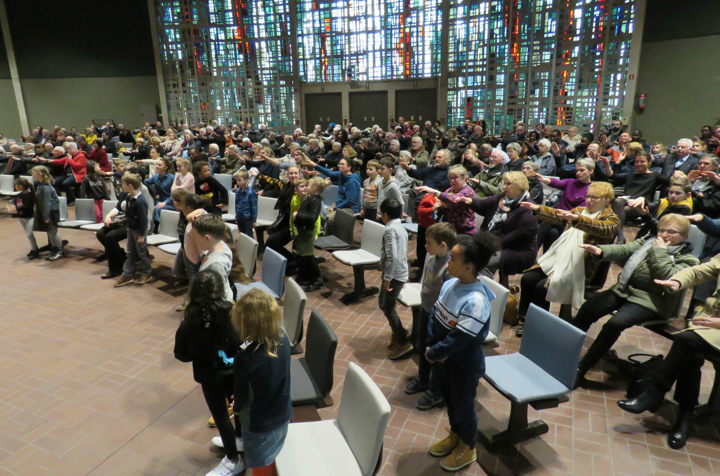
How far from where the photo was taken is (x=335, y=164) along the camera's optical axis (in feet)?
31.3

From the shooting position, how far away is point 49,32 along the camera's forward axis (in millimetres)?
20312

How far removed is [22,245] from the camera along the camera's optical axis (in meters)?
8.22

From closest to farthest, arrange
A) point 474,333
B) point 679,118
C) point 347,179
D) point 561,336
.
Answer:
point 474,333, point 561,336, point 347,179, point 679,118

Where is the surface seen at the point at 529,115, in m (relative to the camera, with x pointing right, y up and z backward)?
(6.42, 4.64, -16.56)

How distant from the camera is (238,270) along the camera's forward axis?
4215 mm

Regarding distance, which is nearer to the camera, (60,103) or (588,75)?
(588,75)

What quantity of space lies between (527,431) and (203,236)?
2818 mm

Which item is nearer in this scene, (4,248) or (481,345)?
(481,345)

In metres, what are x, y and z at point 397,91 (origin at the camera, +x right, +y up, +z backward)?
(1.65, 6.52, -19.34)

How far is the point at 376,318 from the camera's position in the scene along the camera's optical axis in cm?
517

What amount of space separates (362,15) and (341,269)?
603 inches

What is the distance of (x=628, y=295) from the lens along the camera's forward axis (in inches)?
145

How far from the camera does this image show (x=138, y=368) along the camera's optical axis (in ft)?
13.9

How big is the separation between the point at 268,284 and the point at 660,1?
15.9 meters

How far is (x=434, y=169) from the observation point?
6.71m

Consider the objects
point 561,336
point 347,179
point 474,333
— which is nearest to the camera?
point 474,333

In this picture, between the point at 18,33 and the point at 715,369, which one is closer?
the point at 715,369

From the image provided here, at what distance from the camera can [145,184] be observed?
24.9 feet

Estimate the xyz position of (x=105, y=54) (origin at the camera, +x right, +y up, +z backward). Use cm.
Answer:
(-1258, 908, -2155)

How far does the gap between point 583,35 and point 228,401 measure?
653 inches

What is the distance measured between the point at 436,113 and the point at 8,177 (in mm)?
14913

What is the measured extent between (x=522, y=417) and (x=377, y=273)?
3642mm
